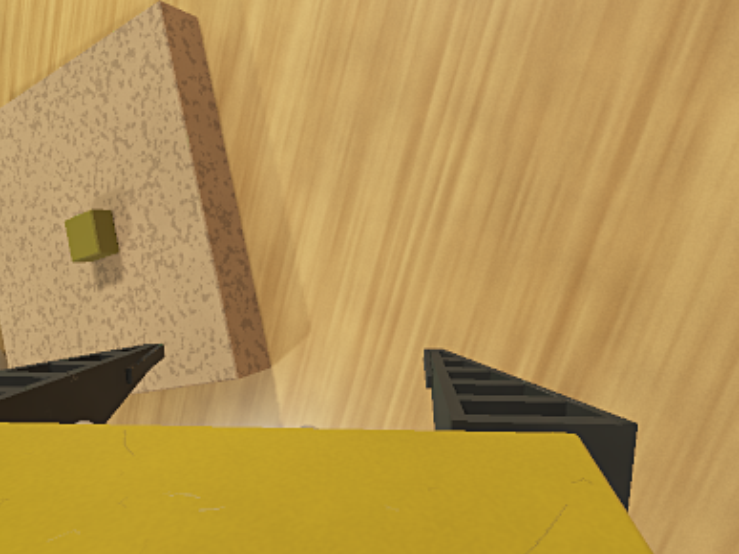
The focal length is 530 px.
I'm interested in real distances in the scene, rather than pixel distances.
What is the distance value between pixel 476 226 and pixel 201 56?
6.49 inches

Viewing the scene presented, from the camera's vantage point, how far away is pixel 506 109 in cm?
19.4

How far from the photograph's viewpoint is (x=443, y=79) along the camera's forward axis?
206mm

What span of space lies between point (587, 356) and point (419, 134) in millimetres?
108

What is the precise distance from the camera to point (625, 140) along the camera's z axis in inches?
6.90

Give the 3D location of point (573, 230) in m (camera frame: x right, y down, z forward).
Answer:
(0.074, -0.017, 0.186)

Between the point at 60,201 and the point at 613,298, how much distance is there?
286 mm

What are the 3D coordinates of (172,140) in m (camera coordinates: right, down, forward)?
(-0.092, -0.064, 0.250)

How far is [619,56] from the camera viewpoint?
17.4 centimetres

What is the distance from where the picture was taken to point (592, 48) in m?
0.178

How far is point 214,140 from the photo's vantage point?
260 mm

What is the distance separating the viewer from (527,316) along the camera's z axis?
197 mm

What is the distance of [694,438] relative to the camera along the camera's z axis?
172mm

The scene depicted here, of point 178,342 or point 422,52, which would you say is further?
point 178,342

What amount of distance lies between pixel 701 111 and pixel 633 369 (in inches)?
3.46
